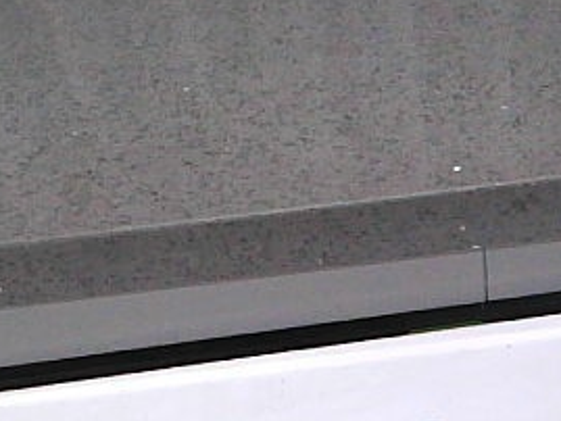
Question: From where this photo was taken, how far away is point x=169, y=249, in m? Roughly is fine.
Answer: 0.54 m.

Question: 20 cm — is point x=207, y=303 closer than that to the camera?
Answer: No.

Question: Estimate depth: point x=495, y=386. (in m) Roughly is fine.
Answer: Maybe 0.53 m.

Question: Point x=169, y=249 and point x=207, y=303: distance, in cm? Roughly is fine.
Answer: The distance is about 5 cm.

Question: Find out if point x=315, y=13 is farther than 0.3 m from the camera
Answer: Yes.

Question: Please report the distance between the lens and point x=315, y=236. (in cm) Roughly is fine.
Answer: That's 53 cm.

